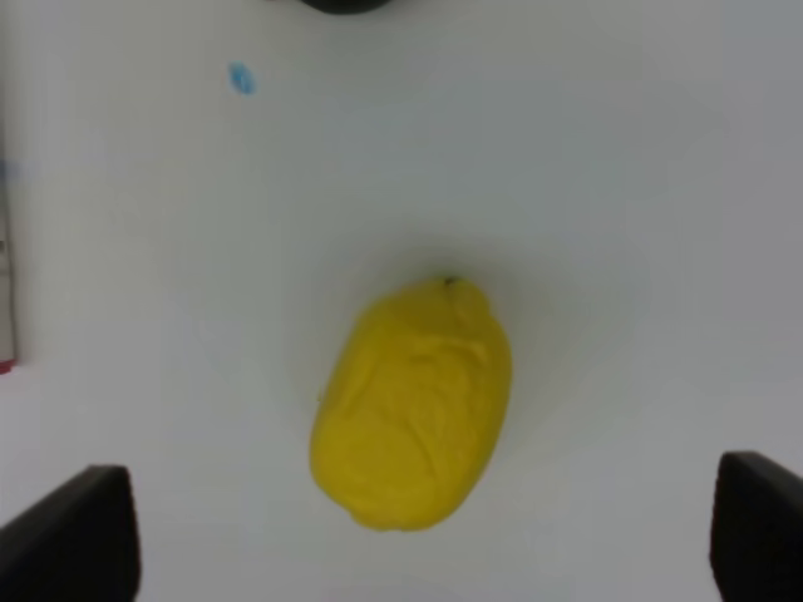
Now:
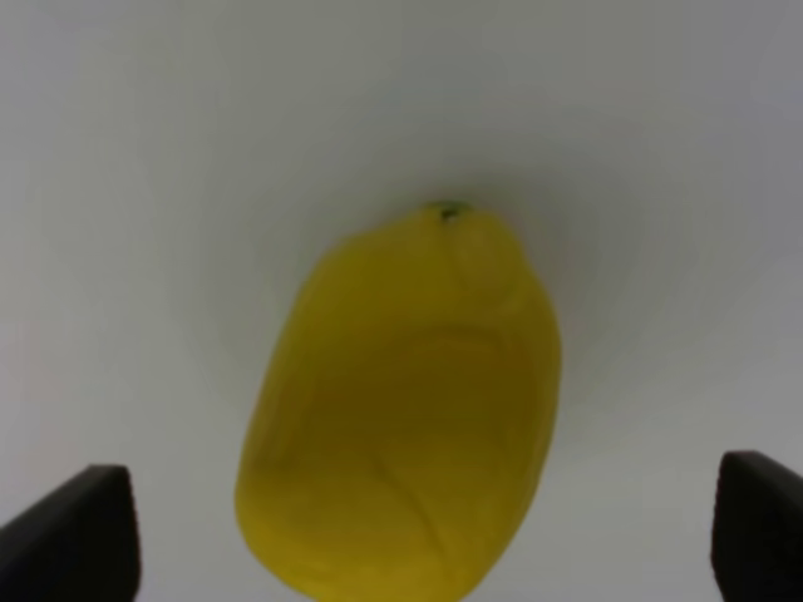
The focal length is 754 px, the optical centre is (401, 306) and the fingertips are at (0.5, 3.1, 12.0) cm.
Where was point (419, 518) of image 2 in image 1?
[423, 455]
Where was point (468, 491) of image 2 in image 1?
[453, 439]
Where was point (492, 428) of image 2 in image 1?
[469, 401]
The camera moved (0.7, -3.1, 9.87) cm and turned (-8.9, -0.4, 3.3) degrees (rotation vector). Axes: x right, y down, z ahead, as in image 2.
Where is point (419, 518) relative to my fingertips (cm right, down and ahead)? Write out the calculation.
Match in image 1: (423, 455)
Lens distortion: small
Without the rotation = (423, 455) rotated by (8.9, 0.4, -3.3) degrees = (433, 334)
Shift in y = 334 - 518 = -184 px
Pixels from centre = 334 - 306 = 28 px
Depth = (focal length * move down - pixels from centre * move ahead) / shift = (754 * (-3.1) - 28 * 9.87) / (-184) = (-2337.4 - 276.36) / (-184) = -2613.76 / (-184) = 14.2 cm
Right of the camera = (x - centre x) * depth / focal length = (419 - 401) * 14.2 / 754 = 0.3 cm
Down from the camera = (y - centre y) * depth / focal length = (518 - 306) * 14.2 / 754 = 4.0 cm
From the fingertips = (right, down, depth) - fingertips = (0.3, 4.0, 14.2) - (0.5, 3.1, 12.0) = (-0.2, 0.9, 2.2) cm
Would closing now pinch that exact spot? no
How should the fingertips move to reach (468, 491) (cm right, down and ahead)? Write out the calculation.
Match in image 1: (453, 439)
Lens distortion: small
Without the rotation = (453, 439) rotated by (8.9, 0.4, -3.3) degrees = (462, 317)
Shift in y = 317 - 491 = -174 px
Pixels from centre = 317 - 306 = 11 px
Depth = (focal length * move down - pixels from centre * move ahead) / shift = (754 * (-3.1) - 11 * 9.87) / (-174) = (-2337.4 - 108.57) / (-174) = -2445.97 / (-174) = 14.1 cm
Right of the camera = (x - centre x) * depth / focal length = (468 - 401) * 14.1 / 754 = 1.3 cm
Down from the camera = (y - centre y) * depth / focal length = (491 - 306) * 14.1 / 754 = 3.5 cm
From the fingertips = (right, down, depth) - fingertips = (1.3, 3.5, 14.1) - (0.5, 3.1, 12.0) = (0.8, 0.4, 2.1) cm
Would closing now pinch that exact spot? no
